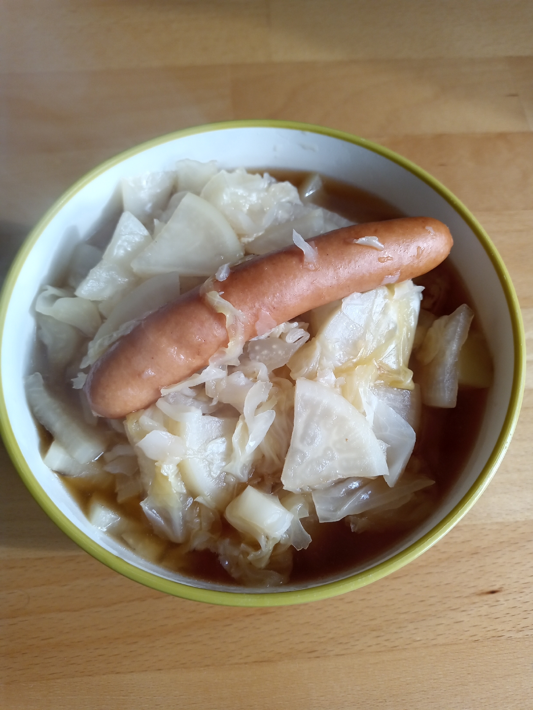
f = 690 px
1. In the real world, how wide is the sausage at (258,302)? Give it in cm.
From the image, the width of the sausage at (258,302) is estimated at 2.2 centimetres.
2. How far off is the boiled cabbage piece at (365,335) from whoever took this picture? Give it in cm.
The estimated depth of the boiled cabbage piece at (365,335) from the camera is 24.4 centimetres.
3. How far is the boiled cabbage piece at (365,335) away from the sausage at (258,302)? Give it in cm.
The boiled cabbage piece at (365,335) and the sausage at (258,302) sit about 4.2 centimetres from each other.
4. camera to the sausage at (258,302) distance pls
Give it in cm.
The estimated depth of the sausage at (258,302) from the camera is 22.8 centimetres.
